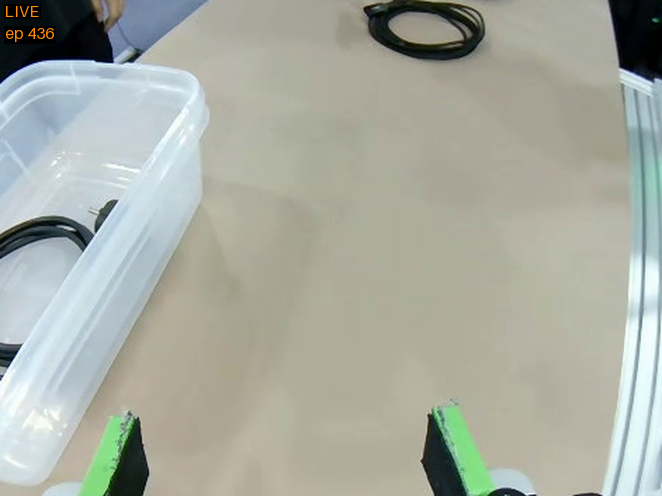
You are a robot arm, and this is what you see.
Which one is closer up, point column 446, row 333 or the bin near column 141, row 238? the bin near column 141, row 238
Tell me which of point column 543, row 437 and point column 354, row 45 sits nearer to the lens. point column 543, row 437
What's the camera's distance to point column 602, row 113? ~0.555 metres
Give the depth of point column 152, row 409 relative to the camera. ~0.329 metres
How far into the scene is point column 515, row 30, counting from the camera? ~0.661 metres
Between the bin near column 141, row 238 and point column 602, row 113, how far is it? ~0.542 metres
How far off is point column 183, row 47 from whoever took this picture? ~0.607 metres
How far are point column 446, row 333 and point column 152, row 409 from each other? ~0.222 metres
